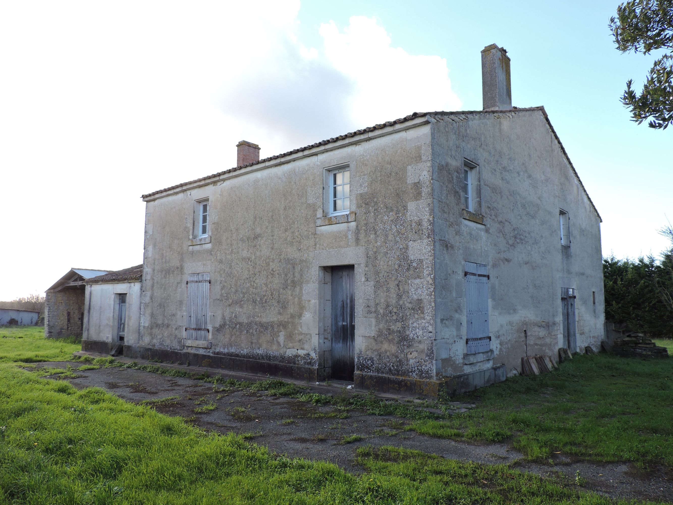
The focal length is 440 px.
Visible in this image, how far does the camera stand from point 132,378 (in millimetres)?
10047

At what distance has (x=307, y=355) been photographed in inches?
360

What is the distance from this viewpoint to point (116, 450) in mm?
4320

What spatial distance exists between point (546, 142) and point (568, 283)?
414cm

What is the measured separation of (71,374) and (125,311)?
462 centimetres

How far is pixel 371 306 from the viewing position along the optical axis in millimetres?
8164

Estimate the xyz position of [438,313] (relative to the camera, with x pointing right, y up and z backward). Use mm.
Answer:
(1698, -1021, -7387)

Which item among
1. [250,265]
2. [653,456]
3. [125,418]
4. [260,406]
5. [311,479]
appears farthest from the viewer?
[250,265]

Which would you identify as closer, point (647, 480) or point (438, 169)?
point (647, 480)

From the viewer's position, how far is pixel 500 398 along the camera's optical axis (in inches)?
298

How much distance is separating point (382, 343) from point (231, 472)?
14.3 ft

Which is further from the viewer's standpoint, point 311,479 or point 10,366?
point 10,366

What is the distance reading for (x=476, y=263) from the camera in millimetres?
8703

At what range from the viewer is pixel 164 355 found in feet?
40.2

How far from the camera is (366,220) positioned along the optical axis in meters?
8.51

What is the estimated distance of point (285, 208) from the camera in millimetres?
10109

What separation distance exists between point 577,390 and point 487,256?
9.99 feet

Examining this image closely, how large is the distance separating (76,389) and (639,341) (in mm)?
15465

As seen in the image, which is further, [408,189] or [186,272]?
[186,272]

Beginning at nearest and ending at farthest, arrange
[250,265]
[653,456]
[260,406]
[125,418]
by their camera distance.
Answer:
1. [653,456]
2. [125,418]
3. [260,406]
4. [250,265]

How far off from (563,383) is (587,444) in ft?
14.5

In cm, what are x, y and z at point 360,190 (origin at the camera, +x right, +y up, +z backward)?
(46, 120, -868)

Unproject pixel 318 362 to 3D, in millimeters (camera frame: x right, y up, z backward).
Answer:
(-355, -2213, -8930)
